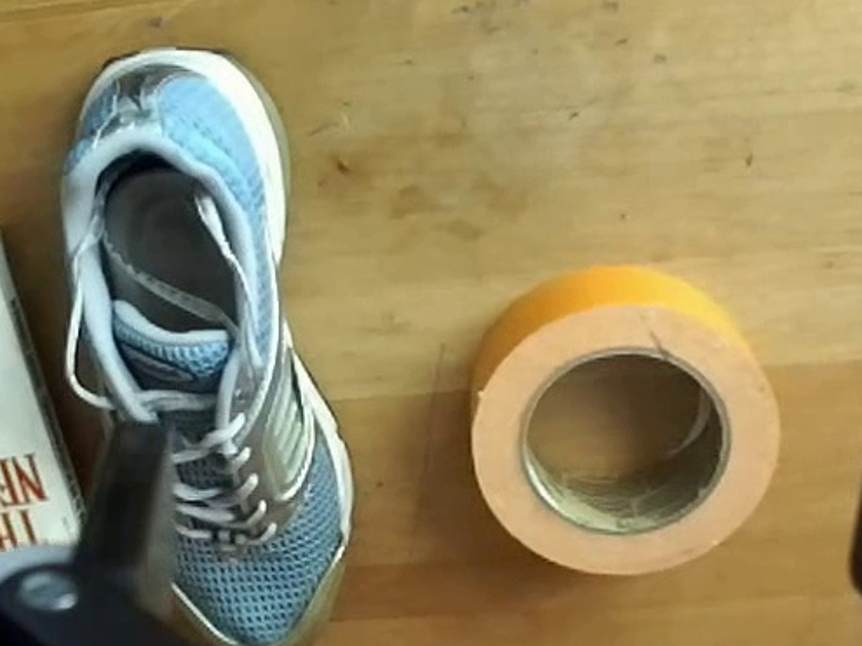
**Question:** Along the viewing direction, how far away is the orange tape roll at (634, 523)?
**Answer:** Roughly 20.4 inches from the viewpoint.

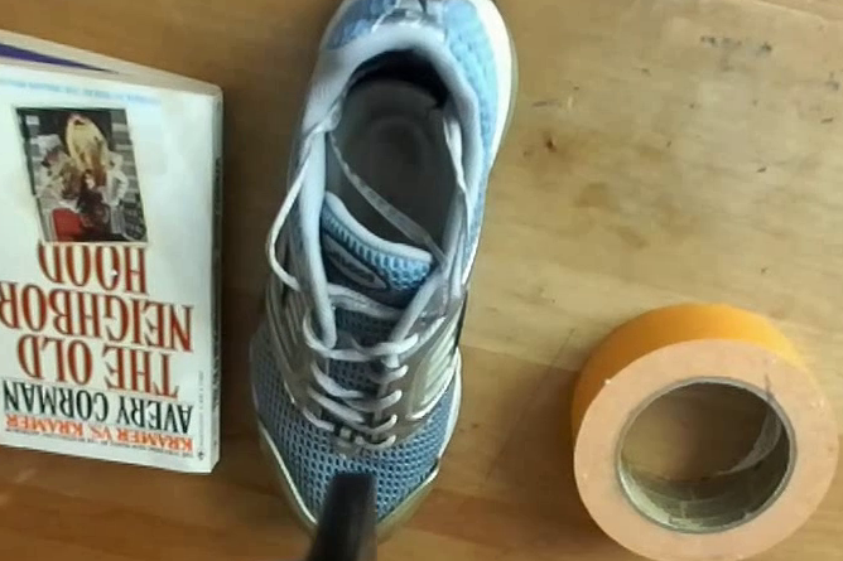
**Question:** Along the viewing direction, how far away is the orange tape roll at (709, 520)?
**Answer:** Roughly 17.4 inches from the viewpoint.

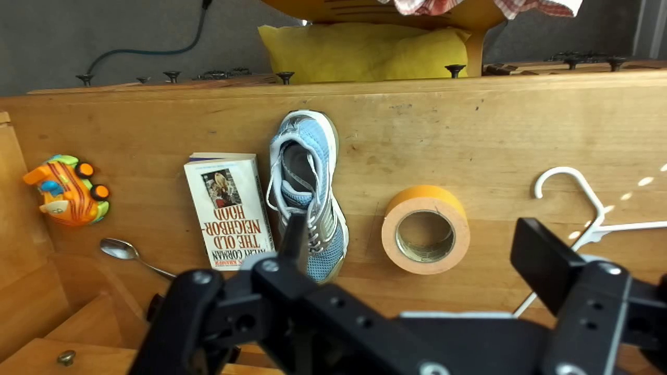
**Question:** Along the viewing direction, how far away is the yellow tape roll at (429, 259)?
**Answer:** Roughly 21.1 inches from the viewpoint.

